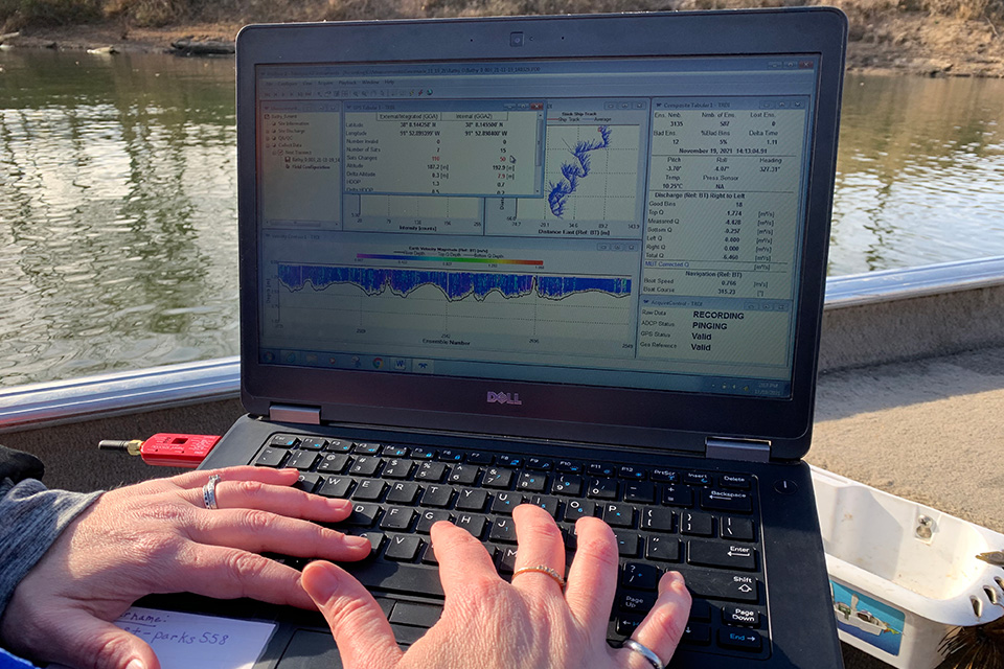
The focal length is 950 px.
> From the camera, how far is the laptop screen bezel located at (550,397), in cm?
about 56.4 cm
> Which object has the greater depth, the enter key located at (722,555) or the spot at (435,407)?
the spot at (435,407)
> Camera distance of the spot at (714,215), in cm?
about 53.2 cm
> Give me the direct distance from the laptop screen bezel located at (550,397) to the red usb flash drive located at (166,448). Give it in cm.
about 24.5 cm
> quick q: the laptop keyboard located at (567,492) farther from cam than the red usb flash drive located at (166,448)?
nope
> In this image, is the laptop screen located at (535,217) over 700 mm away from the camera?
nope
